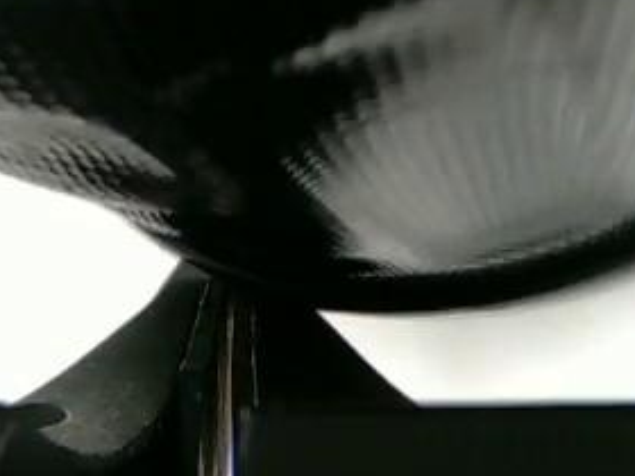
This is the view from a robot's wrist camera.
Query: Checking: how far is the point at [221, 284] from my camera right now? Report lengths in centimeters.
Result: 11.4 centimeters
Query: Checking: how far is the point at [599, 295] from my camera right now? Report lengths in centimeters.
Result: 21.0 centimeters
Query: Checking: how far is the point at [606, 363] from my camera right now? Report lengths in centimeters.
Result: 20.8 centimeters
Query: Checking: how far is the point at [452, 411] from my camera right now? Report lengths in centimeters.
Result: 3.5 centimeters
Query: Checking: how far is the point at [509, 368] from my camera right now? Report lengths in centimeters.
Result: 21.5 centimeters
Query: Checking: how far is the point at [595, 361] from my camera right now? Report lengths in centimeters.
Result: 20.9 centimeters
